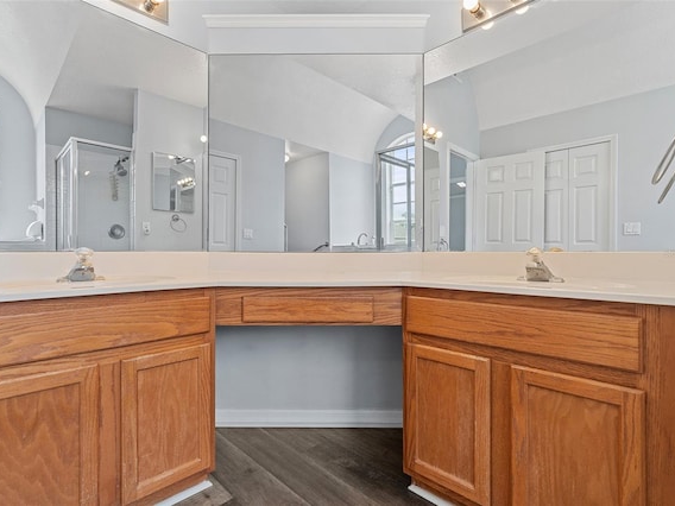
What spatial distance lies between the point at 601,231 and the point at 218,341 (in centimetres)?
188

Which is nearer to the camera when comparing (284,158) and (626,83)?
(626,83)

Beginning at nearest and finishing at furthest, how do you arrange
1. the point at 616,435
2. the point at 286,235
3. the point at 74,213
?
the point at 616,435 → the point at 74,213 → the point at 286,235

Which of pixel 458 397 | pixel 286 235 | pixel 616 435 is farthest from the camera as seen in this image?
pixel 286 235

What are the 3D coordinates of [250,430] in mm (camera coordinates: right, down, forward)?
(-471, 955, 2039)

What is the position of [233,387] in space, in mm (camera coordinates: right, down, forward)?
(-577, 745, 2094)

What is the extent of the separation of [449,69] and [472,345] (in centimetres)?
143

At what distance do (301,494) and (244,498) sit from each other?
0.22m

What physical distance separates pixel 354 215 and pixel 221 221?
72cm

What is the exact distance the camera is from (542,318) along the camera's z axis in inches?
45.4

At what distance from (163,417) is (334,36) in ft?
6.53

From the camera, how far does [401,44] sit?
2.05 meters

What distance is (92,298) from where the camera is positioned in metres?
1.17

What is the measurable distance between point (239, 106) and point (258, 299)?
112 centimetres

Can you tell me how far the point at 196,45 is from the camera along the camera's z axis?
202 centimetres

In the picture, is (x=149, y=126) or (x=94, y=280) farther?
(x=149, y=126)

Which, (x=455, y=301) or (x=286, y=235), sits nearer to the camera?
(x=455, y=301)

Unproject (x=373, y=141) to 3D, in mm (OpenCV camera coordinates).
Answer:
(193, -597, 2058)

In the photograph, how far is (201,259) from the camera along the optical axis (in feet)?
6.58

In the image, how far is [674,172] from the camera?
139cm

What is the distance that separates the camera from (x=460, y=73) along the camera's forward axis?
195 cm

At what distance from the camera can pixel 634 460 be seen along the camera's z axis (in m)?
1.00

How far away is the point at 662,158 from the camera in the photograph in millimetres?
1410
